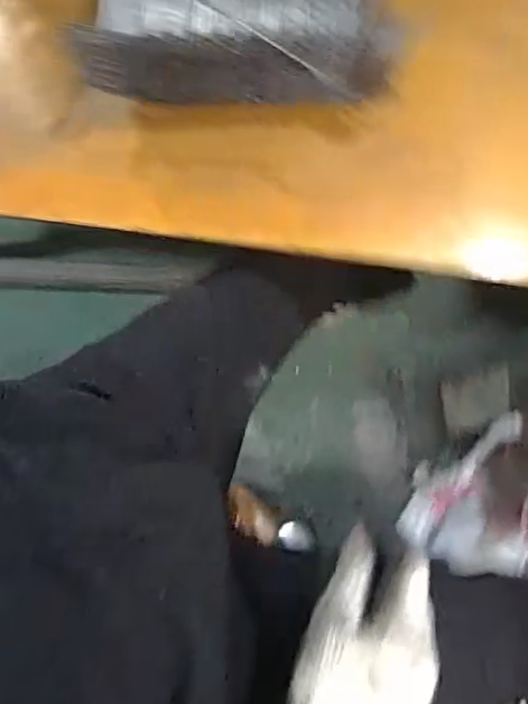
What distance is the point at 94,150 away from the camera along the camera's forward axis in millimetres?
592

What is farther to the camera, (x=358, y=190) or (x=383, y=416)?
(x=383, y=416)

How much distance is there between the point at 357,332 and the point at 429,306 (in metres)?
0.152

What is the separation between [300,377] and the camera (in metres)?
1.267

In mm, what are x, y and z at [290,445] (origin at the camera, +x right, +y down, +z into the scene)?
(56, 156, 1232)

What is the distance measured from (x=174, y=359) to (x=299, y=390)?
28.50 inches

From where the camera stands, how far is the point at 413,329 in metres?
1.221

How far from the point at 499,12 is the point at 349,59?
10.52 inches

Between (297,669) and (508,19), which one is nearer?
(297,669)

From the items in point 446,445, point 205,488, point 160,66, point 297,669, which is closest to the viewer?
point 297,669

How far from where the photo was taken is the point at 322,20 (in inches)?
19.26

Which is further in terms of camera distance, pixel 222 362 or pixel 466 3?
pixel 466 3

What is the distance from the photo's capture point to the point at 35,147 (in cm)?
61.3

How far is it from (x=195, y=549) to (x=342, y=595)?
0.337 ft

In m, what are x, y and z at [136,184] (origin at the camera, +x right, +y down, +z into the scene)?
(-0.118, -0.160, 0.580)

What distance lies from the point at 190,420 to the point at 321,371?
0.748 meters

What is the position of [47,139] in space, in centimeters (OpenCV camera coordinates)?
(-21.3, -21.4, 61.3)

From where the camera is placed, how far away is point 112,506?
1.285ft

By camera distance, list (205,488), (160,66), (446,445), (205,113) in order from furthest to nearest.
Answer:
(446,445) > (205,113) > (160,66) > (205,488)

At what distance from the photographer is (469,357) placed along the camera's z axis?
1170 mm

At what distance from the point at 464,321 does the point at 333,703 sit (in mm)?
926

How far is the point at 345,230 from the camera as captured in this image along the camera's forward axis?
570 mm

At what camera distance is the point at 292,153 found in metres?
0.598
